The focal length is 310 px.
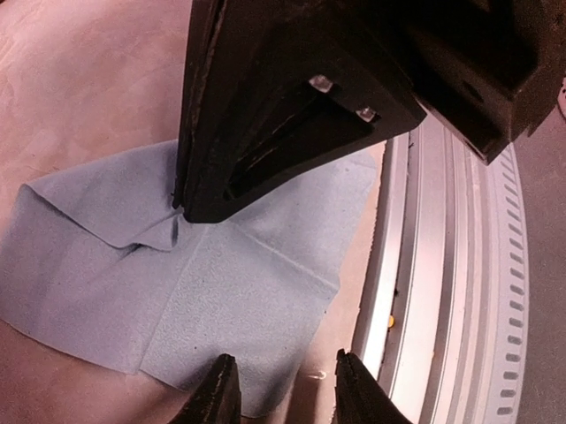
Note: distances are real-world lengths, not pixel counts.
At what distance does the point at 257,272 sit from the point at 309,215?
33 mm

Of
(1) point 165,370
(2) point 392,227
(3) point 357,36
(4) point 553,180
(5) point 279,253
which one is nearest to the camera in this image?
(3) point 357,36

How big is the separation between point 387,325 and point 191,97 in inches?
4.49

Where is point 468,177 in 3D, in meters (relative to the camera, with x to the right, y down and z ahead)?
(0.117, -0.022, 0.175)

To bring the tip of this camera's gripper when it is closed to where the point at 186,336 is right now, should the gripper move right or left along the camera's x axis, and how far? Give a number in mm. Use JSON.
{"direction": "left", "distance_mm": 34}

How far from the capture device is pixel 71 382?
0.077m

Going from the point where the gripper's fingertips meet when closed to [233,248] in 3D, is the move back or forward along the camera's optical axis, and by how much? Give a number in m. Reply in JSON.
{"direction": "forward", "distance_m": 0.019}

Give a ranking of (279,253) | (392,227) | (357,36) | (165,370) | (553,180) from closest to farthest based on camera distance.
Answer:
(357,36) < (165,370) < (279,253) < (392,227) < (553,180)

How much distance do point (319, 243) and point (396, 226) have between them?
0.043m

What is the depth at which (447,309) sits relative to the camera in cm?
13.6

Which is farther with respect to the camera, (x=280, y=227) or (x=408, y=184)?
(x=408, y=184)

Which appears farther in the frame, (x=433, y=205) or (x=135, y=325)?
(x=433, y=205)

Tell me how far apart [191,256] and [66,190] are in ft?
0.180

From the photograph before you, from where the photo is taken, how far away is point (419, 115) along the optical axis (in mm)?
79

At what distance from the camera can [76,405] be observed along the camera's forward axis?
0.074 m

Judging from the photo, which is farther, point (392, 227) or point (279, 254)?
point (392, 227)

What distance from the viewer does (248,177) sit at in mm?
98

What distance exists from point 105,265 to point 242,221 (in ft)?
0.175

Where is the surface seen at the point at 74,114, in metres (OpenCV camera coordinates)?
(-0.090, -0.042, 0.109)

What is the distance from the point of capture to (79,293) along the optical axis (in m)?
0.088

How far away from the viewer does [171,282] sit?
3.99 inches

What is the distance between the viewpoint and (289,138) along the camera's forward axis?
9.5cm

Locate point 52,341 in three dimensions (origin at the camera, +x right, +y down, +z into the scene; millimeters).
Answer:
(-78, 43, 79)

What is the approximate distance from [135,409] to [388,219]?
13.2cm

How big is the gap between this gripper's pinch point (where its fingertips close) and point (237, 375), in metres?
0.017

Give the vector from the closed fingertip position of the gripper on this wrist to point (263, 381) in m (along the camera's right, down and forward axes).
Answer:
(-0.008, 0.009, 0.005)

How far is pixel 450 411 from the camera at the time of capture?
11.5 centimetres
